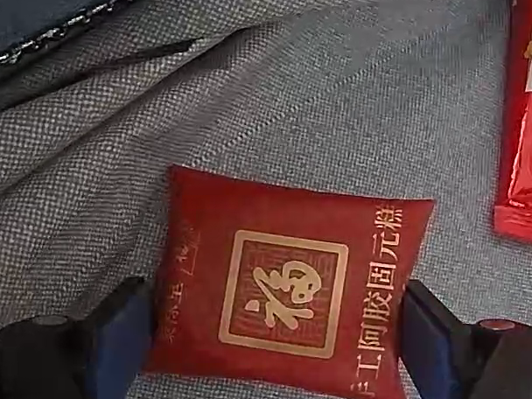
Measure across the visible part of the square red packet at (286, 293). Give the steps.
True size ≈ 4.3 cm
Endpoints: (275, 382), (301, 189)
Size in pixels = √((301 - 275)² + (382 - 189)²) = 195 px
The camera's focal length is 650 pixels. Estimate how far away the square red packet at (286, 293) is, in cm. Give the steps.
Distance from the camera = focal length · true size / size in pixels = 650 · 4.3 / 195 = 14.3 cm
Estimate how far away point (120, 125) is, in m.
0.148
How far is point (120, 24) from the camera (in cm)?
14.4
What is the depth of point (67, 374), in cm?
8.1
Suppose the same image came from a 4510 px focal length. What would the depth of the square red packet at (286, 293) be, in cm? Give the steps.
Distance from the camera = focal length · true size / size in pixels = 4510 · 4.3 / 195 = 99.5 cm
